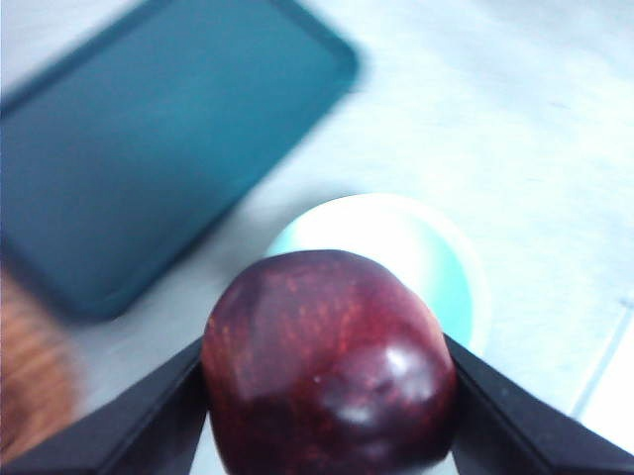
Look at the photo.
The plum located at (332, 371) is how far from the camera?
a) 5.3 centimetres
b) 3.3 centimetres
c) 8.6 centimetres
c

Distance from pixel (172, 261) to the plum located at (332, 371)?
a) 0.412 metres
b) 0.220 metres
b

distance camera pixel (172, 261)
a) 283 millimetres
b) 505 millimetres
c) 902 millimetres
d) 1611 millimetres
a

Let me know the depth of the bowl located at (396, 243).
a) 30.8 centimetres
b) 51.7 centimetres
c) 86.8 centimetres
a

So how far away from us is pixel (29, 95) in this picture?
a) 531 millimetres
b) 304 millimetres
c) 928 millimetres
b

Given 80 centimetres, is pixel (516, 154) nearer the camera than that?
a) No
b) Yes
b

